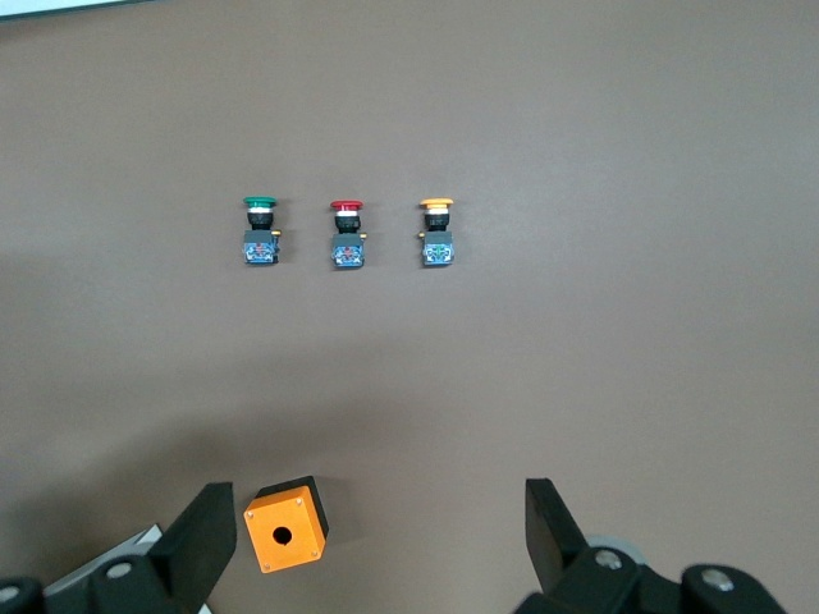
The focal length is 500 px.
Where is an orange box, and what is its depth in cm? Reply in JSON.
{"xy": [286, 518], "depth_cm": 57.6}
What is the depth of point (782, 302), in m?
0.610
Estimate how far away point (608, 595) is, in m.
0.094
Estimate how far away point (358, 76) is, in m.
0.592
